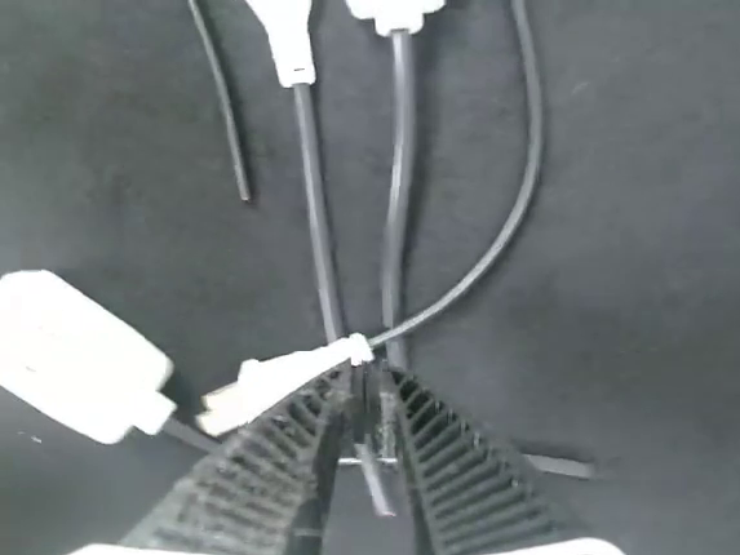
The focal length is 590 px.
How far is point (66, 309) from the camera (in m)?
0.172
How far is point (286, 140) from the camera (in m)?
0.175
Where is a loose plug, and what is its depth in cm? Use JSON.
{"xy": [278, 374], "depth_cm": 17.6}
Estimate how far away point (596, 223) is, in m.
0.173
